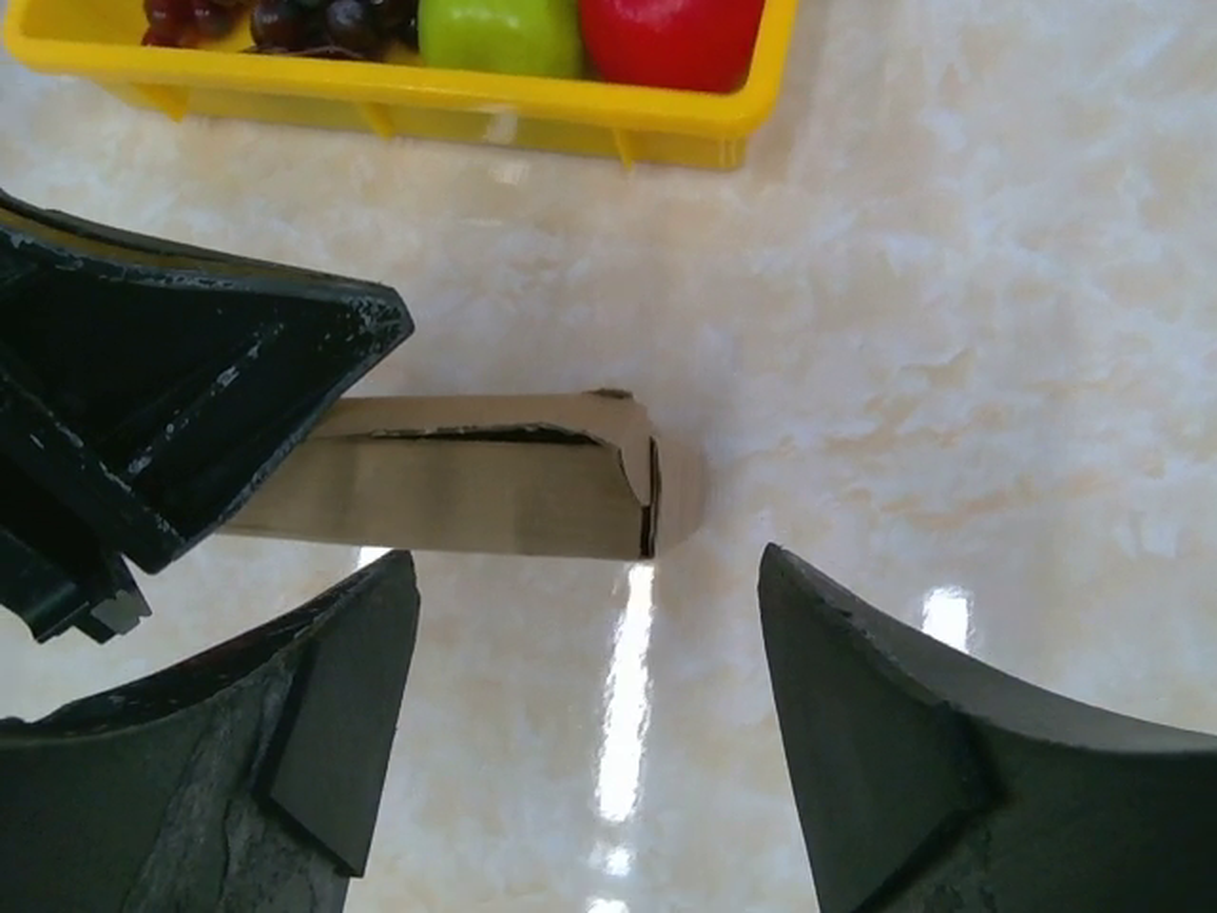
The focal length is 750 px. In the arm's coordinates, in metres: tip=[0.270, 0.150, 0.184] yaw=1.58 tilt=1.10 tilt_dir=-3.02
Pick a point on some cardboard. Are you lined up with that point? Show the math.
Cardboard: at (573, 476)
Going straight down, the gripper lands at: (679, 595)
Offset right in the image ≈ -0.012 m
Offset up in the image ≈ 0.024 m
Image right, in the arm's axes = (cos(yaw), sin(yaw)) = (cos(1.58), sin(1.58)) = (-0.009, 1.000)
Image up, in the arm's axes = (-sin(yaw), cos(yaw)) = (-1.000, -0.009)
Move = offset right * image right + offset up * image up = -0.012 * (-0.009, 1.000) + 0.024 * (-1.000, -0.009) = (-0.024, -0.012) m
Goal = tip + move = (0.270, 0.150) + (-0.024, -0.012) = (0.246, 0.138) m
Distance to move = sqrt((-0.024)^2 + (-0.012)^2) = 0.027 m
Lined up (within 0.02 m)? 0.027 >= 0.02, so no
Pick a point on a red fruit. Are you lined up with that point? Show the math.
Red fruit: at (691, 46)
Going straight down, the gripper lands at: (679, 595)
Offset right in the image ≈ 0.014 m
Offset up in the image ≈ 0.210 m
Image right, in the arm's axes = (cos(yaw), sin(yaw)) = (cos(1.58), sin(1.58)) = (-0.009, 1.000)
Image up, in the arm's axes = (-sin(yaw), cos(yaw)) = (-1.000, -0.009)
Move = offset right * image right + offset up * image up = 0.014 * (-0.009, 1.000) + 0.210 * (-1.000, -0.009) = (-0.210, 0.012) m
Goal = tip + move = (0.270, 0.150) + (-0.210, 0.012) = (0.060, 0.162) m
Distance to move = sqrt((-0.210)^2 + 0.012^2) = 0.210 m
Lined up (within 0.02 m)? 0.210 >= 0.02, so no
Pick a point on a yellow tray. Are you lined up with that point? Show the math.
Yellow tray: at (48, 48)
Going straight down, the gripper lands at: (679, 595)
Offset right in the image ≈ -0.286 m
Offset up in the image ≈ 0.250 m
Image right, in the arm's axes = (cos(yaw), sin(yaw)) = (cos(1.58), sin(1.58)) = (-0.009, 1.000)
Image up, in the arm's axes = (-sin(yaw), cos(yaw)) = (-1.000, -0.009)
Move = offset right * image right + offset up * image up = -0.286 * (-0.009, 1.000) + 0.250 * (-1.000, -0.009) = (-0.247, -0.288) m
Goal = tip + move = (0.270, 0.150) + (-0.247, -0.288) = (0.023, -0.138) m
Distance to move = sqrt((-0.247)^2 + (-0.288)^2) = 0.379 m
Lined up (within 0.02 m)? 0.379 >= 0.02, so no
